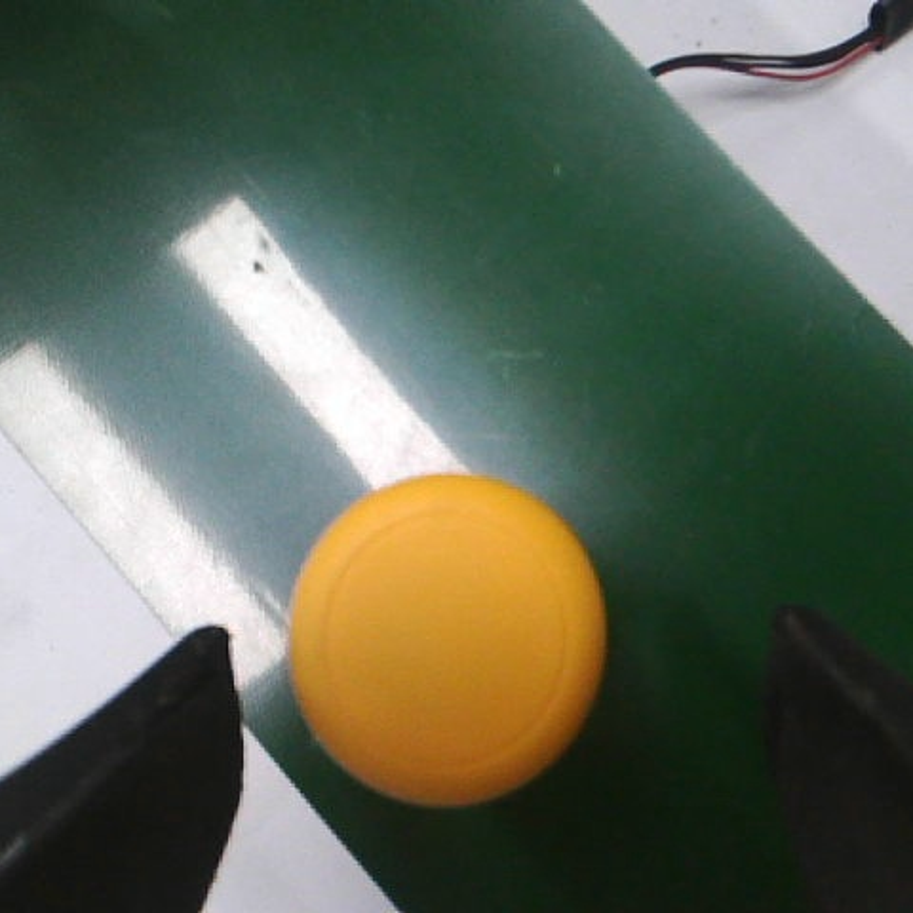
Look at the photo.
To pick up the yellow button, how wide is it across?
Measured across, the yellow button comes to 40 millimetres.
